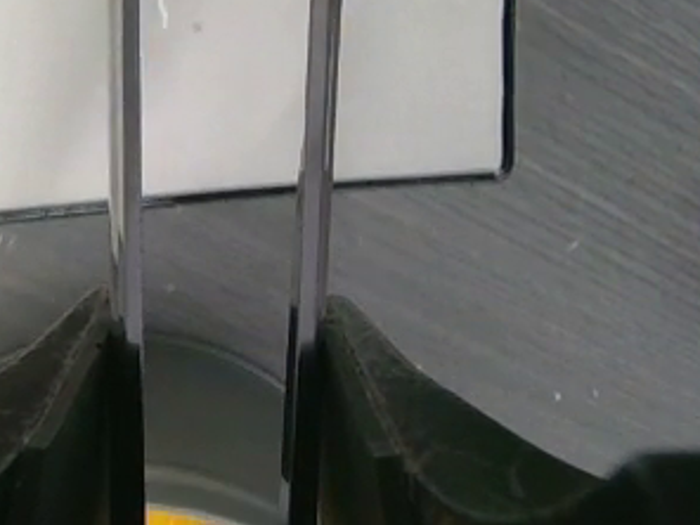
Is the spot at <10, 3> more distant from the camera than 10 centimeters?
Yep
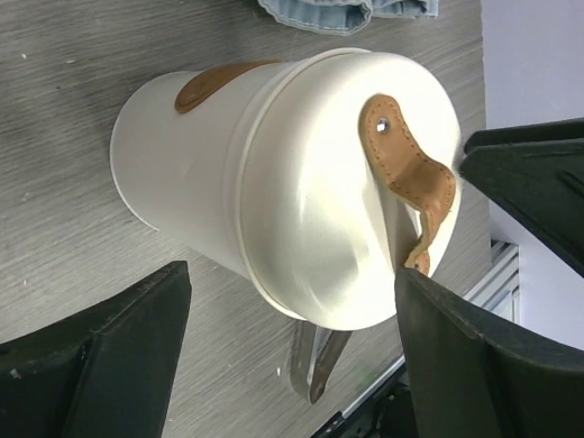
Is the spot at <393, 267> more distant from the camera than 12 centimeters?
Yep
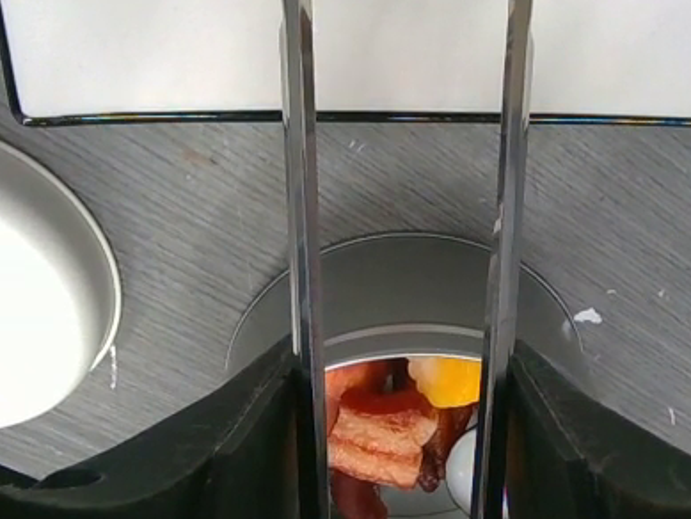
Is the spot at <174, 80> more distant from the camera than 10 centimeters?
Yep
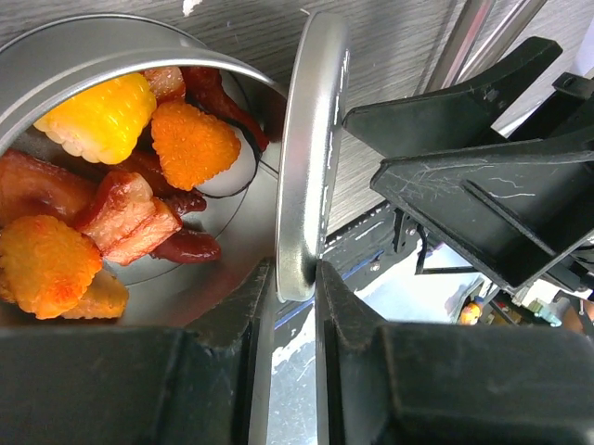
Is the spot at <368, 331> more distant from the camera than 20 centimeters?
Nope
